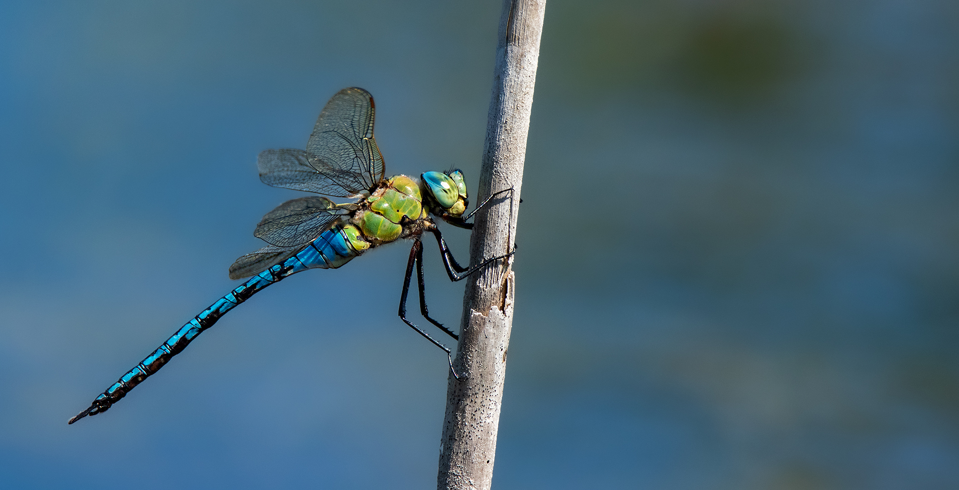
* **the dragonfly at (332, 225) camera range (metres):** 0.129
